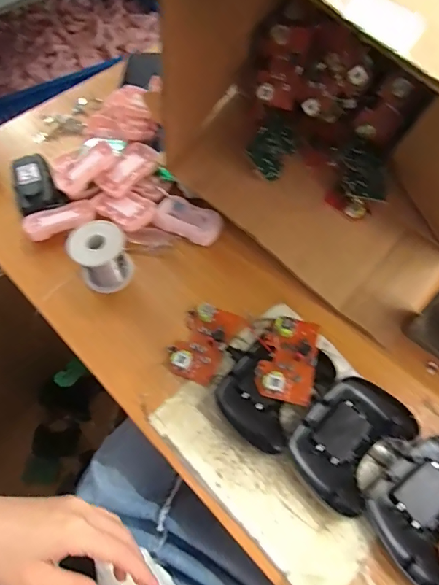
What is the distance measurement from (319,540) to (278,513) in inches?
1.63

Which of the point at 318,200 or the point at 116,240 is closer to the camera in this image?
the point at 116,240

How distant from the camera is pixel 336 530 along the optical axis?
376 millimetres

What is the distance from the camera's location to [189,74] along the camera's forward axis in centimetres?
44.7

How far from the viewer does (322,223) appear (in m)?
0.527

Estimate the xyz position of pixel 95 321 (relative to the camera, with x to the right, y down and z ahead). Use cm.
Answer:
(-15.0, 3.5, 50.0)

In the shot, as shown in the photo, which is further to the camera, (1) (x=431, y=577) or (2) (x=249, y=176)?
(2) (x=249, y=176)

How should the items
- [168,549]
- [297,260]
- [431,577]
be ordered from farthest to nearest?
[297,260] > [168,549] > [431,577]

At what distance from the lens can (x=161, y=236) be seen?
1.759ft

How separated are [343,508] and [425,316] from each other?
209 mm

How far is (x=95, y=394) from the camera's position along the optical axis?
116.2 cm

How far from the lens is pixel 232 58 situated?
0.498 m

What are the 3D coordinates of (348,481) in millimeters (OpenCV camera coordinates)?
(121, 177, 387)

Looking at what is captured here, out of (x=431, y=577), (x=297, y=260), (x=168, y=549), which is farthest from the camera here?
(x=297, y=260)

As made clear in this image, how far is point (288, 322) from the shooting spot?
1.464 feet

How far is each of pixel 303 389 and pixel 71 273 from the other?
308mm

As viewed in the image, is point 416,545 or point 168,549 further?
point 168,549

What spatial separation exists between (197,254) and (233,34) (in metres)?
0.255

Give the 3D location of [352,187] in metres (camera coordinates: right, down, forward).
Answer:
(0.169, -0.134, 0.522)

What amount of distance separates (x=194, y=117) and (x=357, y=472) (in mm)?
445

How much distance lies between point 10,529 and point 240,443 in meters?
0.213

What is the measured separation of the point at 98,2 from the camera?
158.5 cm

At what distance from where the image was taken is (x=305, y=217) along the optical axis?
1.721 feet
